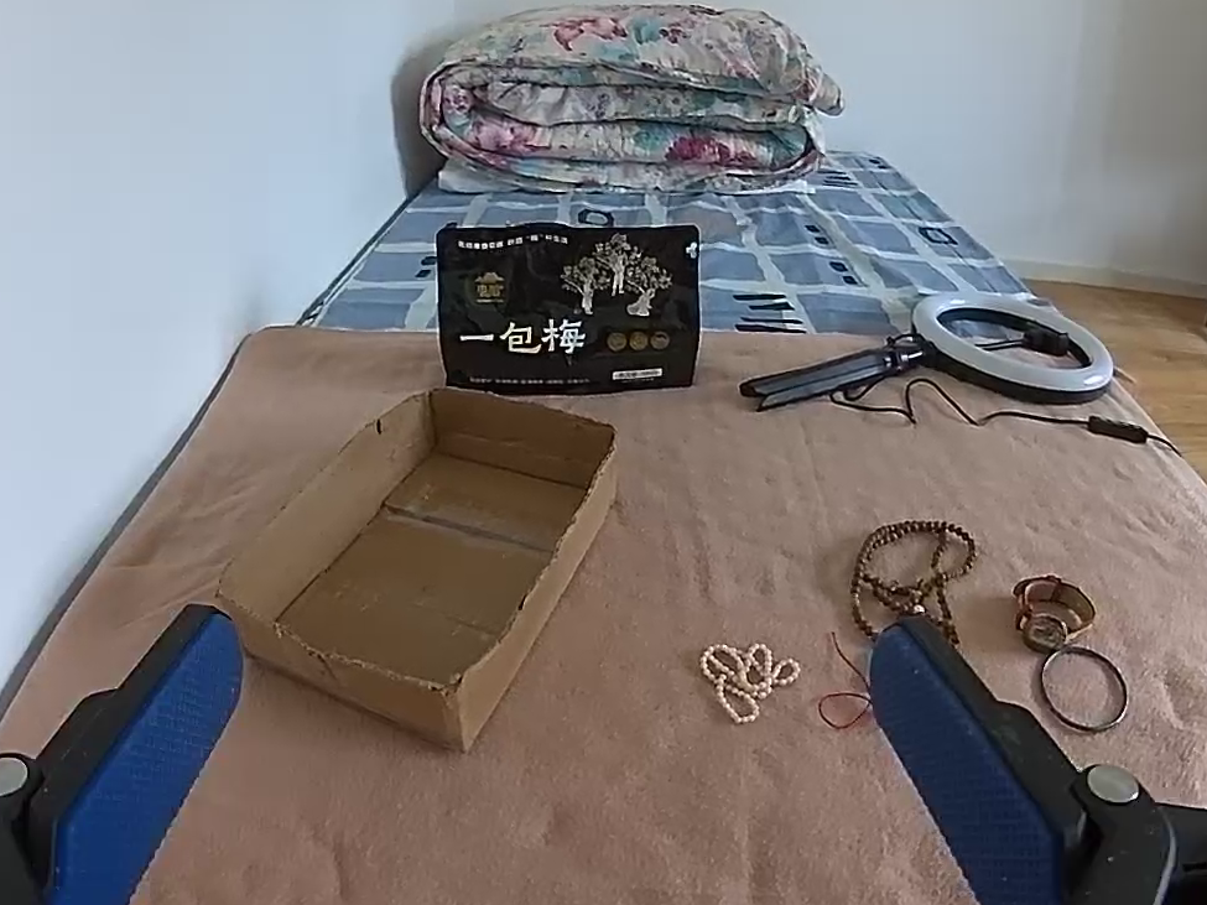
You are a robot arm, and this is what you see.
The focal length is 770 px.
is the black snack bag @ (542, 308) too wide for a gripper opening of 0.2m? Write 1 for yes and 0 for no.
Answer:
0
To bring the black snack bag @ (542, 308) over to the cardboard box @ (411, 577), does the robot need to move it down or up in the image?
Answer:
down
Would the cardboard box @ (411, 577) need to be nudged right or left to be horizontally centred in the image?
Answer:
right
